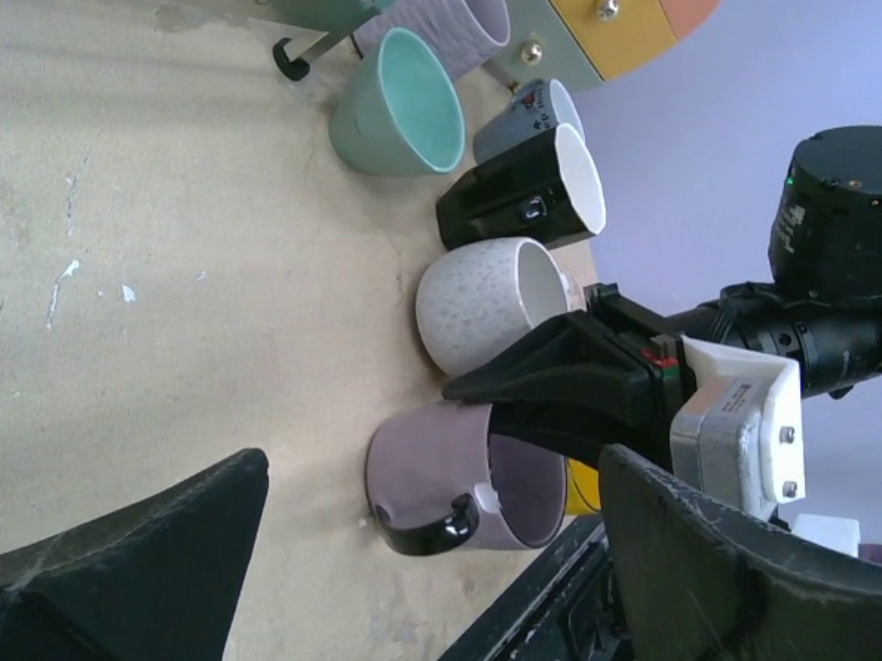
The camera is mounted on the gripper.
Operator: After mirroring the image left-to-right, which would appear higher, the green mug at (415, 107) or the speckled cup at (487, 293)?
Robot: the green mug
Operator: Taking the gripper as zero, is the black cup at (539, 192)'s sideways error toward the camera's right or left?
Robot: right
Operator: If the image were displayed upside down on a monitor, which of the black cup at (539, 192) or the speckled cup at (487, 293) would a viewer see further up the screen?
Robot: the speckled cup
